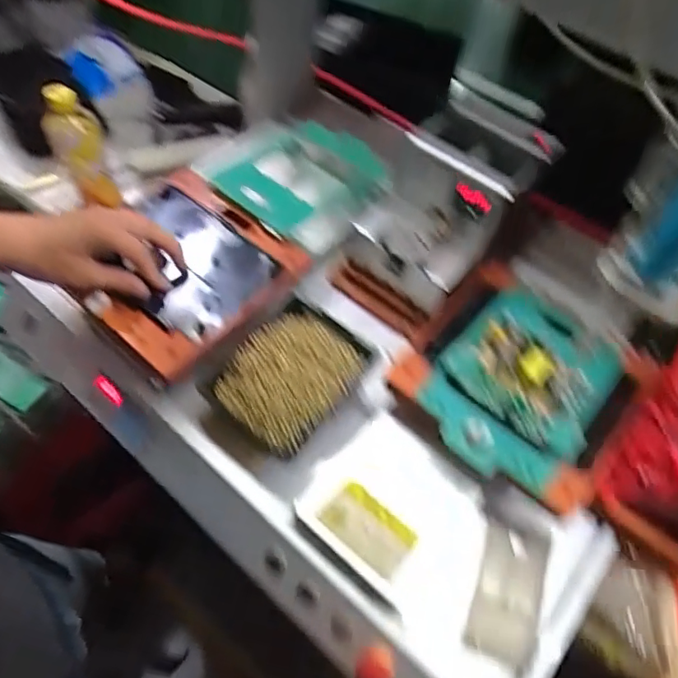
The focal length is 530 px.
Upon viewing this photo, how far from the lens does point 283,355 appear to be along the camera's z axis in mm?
508

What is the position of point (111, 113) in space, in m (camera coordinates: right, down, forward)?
(-0.388, -0.384, 0.912)

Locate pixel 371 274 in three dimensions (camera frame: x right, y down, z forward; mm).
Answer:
(36, -72, 597)

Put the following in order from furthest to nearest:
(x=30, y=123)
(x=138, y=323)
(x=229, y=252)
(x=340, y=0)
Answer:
(x=340, y=0)
(x=30, y=123)
(x=229, y=252)
(x=138, y=323)

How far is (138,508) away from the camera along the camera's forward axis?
1.31m

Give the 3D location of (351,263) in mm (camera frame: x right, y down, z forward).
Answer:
(15, -86, 610)

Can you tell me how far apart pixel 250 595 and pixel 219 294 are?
3.329 feet

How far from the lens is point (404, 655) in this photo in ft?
1.40

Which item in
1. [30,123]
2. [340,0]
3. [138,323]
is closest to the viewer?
[138,323]

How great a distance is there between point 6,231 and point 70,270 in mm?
56

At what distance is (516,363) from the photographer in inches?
19.43

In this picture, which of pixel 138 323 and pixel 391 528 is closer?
pixel 391 528

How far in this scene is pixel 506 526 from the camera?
0.49 meters

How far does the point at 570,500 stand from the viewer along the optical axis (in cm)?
45.5

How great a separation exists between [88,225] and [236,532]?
0.31m

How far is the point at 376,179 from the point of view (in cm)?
64.6

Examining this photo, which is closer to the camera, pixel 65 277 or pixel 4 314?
pixel 65 277

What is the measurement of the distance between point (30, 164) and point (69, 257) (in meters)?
0.57

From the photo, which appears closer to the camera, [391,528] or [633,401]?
[391,528]

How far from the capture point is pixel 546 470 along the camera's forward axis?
0.46 m

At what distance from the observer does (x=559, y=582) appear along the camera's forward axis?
1.530 ft

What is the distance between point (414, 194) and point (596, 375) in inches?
11.17

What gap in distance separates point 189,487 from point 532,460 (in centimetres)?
31.3
